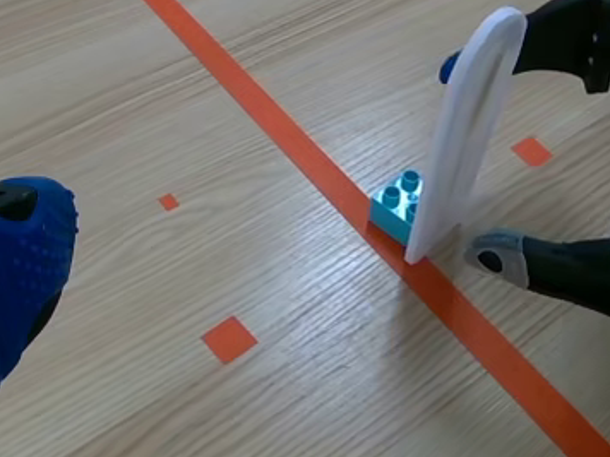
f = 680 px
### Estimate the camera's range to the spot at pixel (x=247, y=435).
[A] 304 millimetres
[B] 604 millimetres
A

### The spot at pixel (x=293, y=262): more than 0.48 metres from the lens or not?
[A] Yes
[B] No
B

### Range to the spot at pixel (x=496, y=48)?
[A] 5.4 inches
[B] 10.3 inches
B

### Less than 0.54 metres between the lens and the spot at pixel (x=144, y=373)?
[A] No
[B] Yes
B

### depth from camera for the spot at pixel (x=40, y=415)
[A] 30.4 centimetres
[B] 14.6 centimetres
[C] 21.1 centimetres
A

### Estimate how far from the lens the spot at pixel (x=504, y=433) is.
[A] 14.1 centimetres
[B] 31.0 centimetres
B

